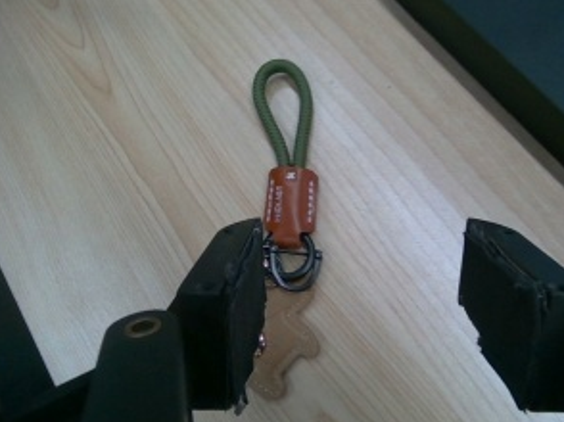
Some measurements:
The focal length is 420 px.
Scanning upward from the bottom edge of the image, which of the tan tag located at (292, 342) or the small orange-brown tag located at (290, 221) do you hit first? -> the tan tag
Suppose the gripper picks items starting from the bottom of the frame and working up. Which of the tan tag located at (292, 342) or the small orange-brown tag located at (290, 221) does it pick first? -> the tan tag
